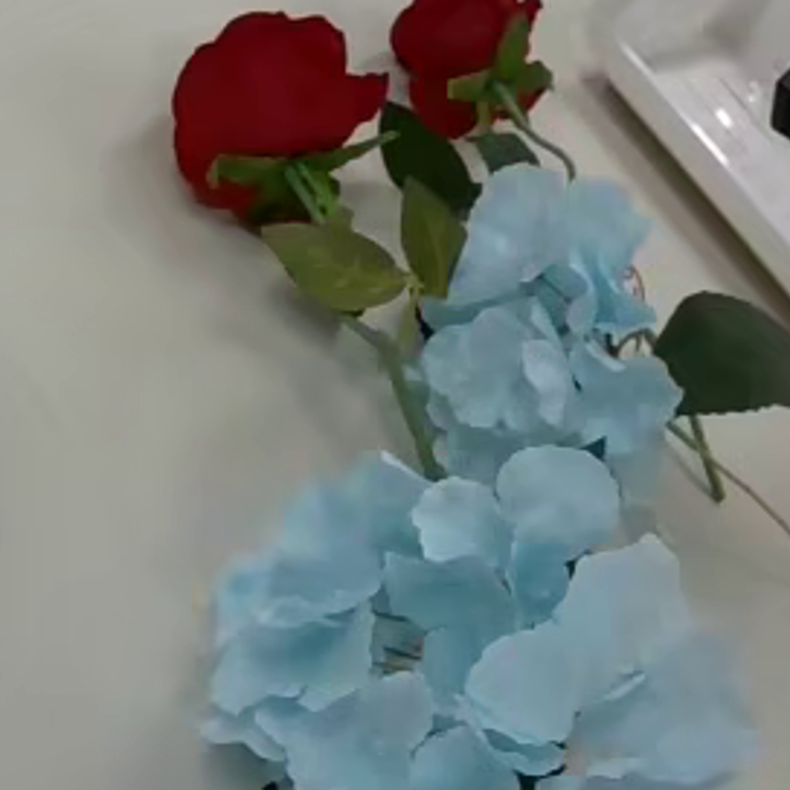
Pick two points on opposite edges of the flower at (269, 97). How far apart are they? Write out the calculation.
True span ≈ 8.6 cm
Opposite edges: (181, 168), (342, 39)
Apparent span = sqrt((342 - 181)^2 + (168 - 39)^2) = 206 px
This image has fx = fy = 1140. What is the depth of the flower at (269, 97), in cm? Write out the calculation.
Depth = focal length * true span / apparent span = 1140 * 8.6 / 206 = 47.6 cm
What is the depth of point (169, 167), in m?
0.48
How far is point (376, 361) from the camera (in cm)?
48.6
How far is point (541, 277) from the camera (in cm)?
33.9
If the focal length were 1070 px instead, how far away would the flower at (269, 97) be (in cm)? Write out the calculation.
Depth = focal length * true span / apparent span = 1070 * 8.6 / 206 = 44.7 cm
